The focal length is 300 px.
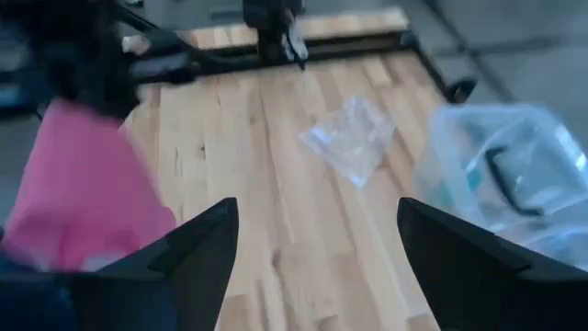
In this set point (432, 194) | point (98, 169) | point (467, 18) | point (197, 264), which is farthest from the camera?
point (467, 18)

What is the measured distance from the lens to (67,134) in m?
0.209

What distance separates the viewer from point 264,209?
517 millimetres

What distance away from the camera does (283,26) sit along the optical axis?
0.620 metres

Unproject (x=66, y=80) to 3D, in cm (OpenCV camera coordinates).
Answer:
(-17.7, -6.5, 23.1)

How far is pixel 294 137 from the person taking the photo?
602mm

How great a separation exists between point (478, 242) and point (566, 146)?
500 mm

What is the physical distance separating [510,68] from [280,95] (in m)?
2.106

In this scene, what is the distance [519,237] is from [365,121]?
0.355 metres

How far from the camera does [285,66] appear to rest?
71.6 cm

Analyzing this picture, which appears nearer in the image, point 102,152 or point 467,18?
point 102,152

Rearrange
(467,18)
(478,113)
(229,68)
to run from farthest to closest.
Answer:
(467,18), (229,68), (478,113)

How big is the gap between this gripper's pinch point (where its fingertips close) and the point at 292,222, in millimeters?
404

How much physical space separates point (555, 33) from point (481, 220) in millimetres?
2803

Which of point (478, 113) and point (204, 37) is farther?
point (204, 37)

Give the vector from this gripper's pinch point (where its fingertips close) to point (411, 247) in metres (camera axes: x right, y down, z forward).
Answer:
(0.028, 0.009, -0.012)

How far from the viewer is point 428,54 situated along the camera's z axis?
2.421 ft

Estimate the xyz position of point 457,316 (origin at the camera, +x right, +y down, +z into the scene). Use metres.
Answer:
(0.042, 0.039, 0.076)

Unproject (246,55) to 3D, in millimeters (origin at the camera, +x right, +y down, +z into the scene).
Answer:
(-110, -260, 715)

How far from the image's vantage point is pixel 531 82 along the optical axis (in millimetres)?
1963

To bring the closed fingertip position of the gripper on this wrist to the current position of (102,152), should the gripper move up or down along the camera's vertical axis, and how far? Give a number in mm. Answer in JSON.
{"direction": "up", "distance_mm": 27}

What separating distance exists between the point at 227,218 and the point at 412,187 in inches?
20.48

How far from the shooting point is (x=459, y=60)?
2.060 meters

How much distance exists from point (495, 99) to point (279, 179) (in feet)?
6.257

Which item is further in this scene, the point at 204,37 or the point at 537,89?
the point at 537,89

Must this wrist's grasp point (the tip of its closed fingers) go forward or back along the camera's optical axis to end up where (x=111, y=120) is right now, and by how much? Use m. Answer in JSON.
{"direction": "forward", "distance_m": 0.132}

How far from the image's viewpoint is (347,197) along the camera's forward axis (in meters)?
0.533
